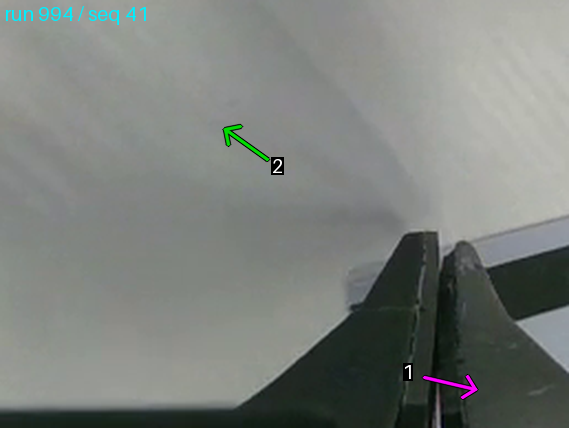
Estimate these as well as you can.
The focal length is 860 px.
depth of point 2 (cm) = 14.3
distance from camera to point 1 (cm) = 8.3
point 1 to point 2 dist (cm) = 7.3
